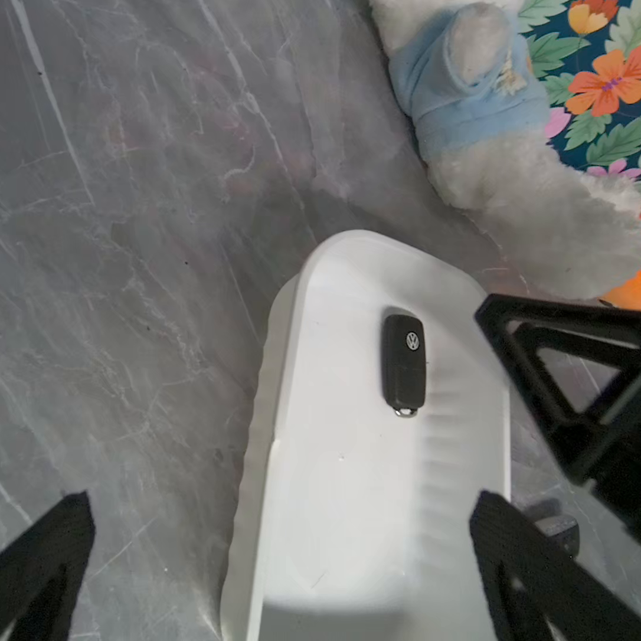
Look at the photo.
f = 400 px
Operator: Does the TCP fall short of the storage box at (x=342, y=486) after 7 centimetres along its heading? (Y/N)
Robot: Y
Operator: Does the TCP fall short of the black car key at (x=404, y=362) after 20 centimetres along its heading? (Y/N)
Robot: N
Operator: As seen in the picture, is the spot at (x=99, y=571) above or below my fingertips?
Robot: In the picture, the spot at (x=99, y=571) is below the fingertips.
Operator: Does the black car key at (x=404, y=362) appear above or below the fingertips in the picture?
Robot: The black car key at (x=404, y=362) appears above the fingertips in the picture.
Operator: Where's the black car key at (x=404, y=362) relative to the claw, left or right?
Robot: Going by the photo, right.
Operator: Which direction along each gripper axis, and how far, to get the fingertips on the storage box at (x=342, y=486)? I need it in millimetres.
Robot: The fingertips will meet the storage box at (x=342, y=486) after a gripper-frame move of 34 millimetres to the right, 139 millimetres down and 116 millimetres forward.
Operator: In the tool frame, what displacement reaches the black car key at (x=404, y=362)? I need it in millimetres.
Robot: It's 82 millimetres to the right, 85 millimetres down and 169 millimetres forward.
